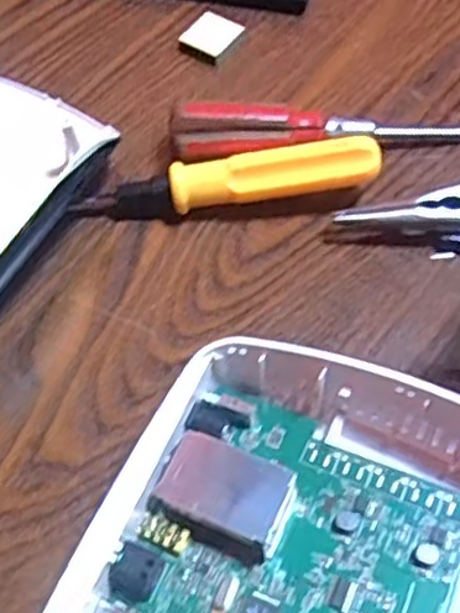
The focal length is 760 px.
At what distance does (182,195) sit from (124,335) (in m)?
0.061

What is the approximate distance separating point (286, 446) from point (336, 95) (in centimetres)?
18.0

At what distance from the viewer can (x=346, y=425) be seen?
0.849ft

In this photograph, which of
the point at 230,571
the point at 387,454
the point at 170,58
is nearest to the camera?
the point at 230,571

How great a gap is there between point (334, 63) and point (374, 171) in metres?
0.088

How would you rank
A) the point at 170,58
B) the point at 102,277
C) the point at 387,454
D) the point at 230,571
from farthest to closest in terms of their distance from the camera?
the point at 170,58, the point at 102,277, the point at 387,454, the point at 230,571

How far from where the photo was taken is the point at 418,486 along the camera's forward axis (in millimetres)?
242

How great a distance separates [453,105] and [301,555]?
0.218 m

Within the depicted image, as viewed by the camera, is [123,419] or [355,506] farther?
[123,419]

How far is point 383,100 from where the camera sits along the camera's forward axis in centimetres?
35.3

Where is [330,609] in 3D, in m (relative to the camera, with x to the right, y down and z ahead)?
(0.029, 0.088, 0.222)

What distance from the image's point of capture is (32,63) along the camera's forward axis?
1.186ft

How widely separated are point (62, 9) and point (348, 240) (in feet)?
0.644

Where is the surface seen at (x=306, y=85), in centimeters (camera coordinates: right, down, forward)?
(3.5, -10.2, 35.6)

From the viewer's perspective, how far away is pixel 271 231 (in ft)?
1.019

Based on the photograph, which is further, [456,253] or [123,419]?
[456,253]

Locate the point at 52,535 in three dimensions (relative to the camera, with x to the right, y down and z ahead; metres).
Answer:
(-0.058, 0.075, 0.246)

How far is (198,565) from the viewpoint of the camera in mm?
230

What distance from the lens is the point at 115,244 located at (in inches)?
12.04

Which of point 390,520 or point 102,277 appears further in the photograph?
point 102,277

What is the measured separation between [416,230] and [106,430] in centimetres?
14.2

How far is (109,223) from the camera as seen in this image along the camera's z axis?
31.1 cm

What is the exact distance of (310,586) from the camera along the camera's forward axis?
226 mm
